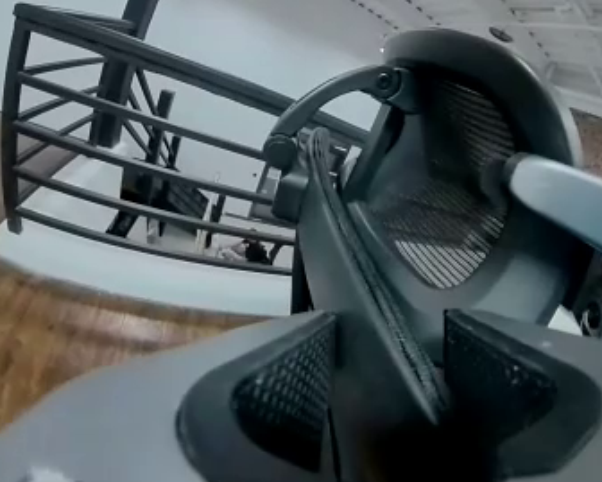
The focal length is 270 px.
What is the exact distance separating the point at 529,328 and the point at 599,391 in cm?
3.1

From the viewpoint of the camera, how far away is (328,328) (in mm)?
100

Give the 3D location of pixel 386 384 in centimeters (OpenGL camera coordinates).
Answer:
(2.6, -5.0, -8.8)

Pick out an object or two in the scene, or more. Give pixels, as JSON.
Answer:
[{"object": "backrest", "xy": [439, 183]}]

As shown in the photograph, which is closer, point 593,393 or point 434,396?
point 593,393

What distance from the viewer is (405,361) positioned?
0.085 metres

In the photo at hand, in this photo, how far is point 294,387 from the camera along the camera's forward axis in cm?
8.5

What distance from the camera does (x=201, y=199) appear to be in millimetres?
3232

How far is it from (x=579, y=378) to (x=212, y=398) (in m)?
0.080

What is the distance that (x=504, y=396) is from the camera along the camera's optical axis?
61 millimetres

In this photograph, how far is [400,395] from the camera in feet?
0.272

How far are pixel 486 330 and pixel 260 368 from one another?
6.4 centimetres

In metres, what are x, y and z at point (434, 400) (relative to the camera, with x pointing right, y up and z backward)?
(0.038, -0.053, -0.076)

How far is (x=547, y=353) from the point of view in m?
0.049

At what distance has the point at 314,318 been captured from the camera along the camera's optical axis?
9.8 centimetres
